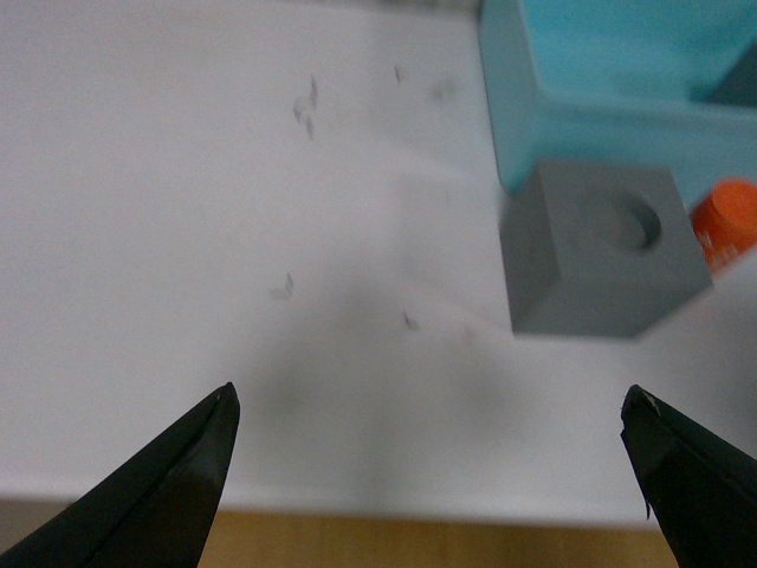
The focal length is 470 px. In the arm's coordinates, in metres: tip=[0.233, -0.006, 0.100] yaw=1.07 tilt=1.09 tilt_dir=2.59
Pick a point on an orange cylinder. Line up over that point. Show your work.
Orange cylinder: pixel (724, 221)
Spot straight below the gripper: (355, 514)
Offset right in the image ≈ 0.214 m
Offset up in the image ≈ 0.155 m
Image right, in the arm's axes = (cos(yaw), sin(yaw)) = (cos(1.07), sin(1.07)) = (0.480, 0.877)
Image up, in the arm's axes = (-sin(yaw), cos(yaw)) = (-0.877, 0.480)
Move = offset right · image right + offset up · image up = 0.214 · (0.480, 0.877) + 0.155 · (-0.877, 0.480) = (-0.033, 0.262) m
Target = tip + move = (0.233, -0.006) + (-0.033, 0.262) = (0.200, 0.256) m
Distance to move = √((-0.033)² + 0.262²) = 0.264 m
Lined up to begin with (within 0.02 m)? 0.264 ≥ 0.02, so no
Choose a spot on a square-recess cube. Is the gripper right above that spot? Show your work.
Square-recess cube: pixel (603, 257)
Spot straight below the gripper: (355, 514)
Offset right in the image ≈ 0.129 m
Offset up in the image ≈ 0.122 m
Image right, in the arm's axes = (cos(yaw), sin(yaw)) = (cos(1.07), sin(1.07)) = (0.480, 0.877)
Image up, in the arm's axes = (-sin(yaw), cos(yaw)) = (-0.877, 0.480)
Move = offset right · image right + offset up · image up = 0.129 · (0.480, 0.877) + 0.122 · (-0.877, 0.480) = (-0.045, 0.172) m
Target = tip + move = (0.233, -0.006) + (-0.045, 0.172) = (0.188, 0.166) m
Distance to move = √((-0.045)² + 0.172²) = 0.178 m
Lined up (within 0.02 m)? 0.178 ≥ 0.02, so no
